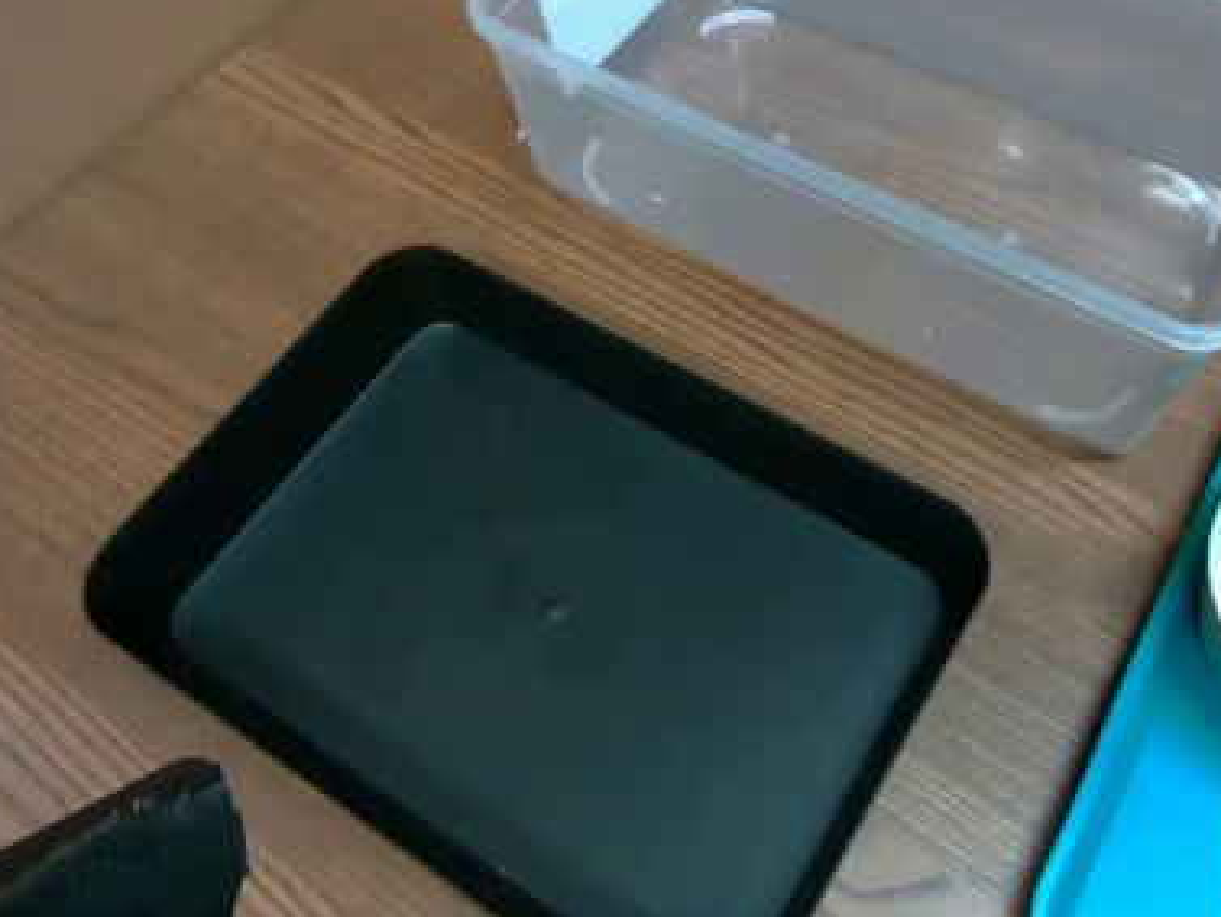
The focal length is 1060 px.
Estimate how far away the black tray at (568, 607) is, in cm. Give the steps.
Physical size ≈ 27.1 cm
Opposite edges: (203, 443), (868, 798)
Size in the image = √((868 − 203)² + (798 − 443)²) = 754 px
Distance = focal length × physical size / size in the image = 1060 × 27.1 / 754 = 38.1 cm
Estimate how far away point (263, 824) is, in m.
0.355
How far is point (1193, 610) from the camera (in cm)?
37.7
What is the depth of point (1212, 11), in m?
0.419
